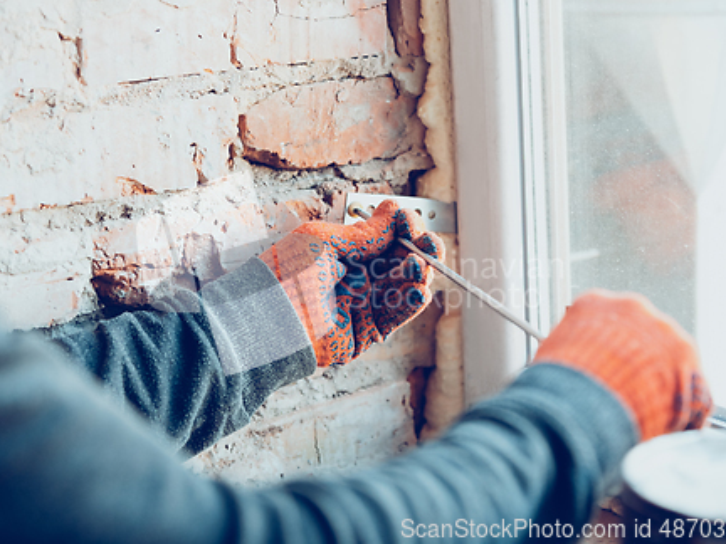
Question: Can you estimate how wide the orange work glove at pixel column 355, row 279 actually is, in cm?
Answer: 11.1 centimeters

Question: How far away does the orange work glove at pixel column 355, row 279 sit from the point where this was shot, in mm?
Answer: 708 millimeters

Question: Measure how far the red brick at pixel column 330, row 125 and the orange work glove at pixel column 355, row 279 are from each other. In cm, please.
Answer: 14.1 centimeters

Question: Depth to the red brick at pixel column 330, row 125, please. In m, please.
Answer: 0.717 meters

